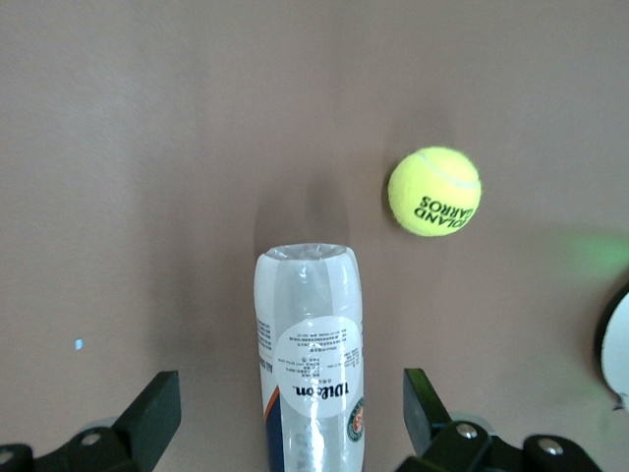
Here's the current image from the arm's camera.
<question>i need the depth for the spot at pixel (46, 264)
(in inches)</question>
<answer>9.6</answer>
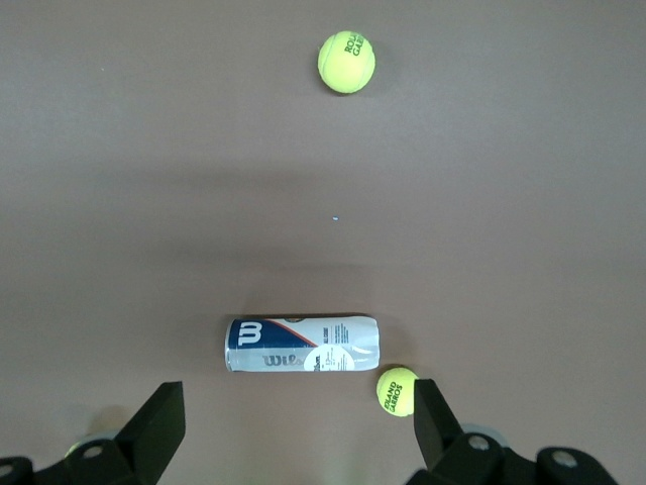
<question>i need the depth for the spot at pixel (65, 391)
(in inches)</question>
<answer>25.3</answer>
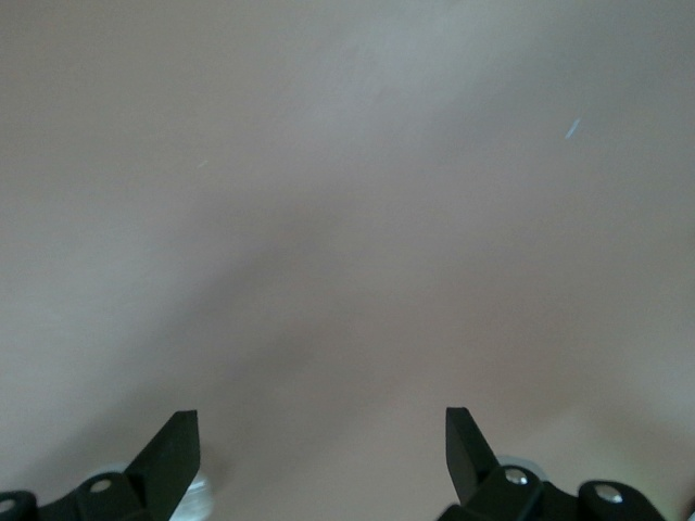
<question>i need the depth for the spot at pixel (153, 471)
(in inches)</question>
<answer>4.5</answer>
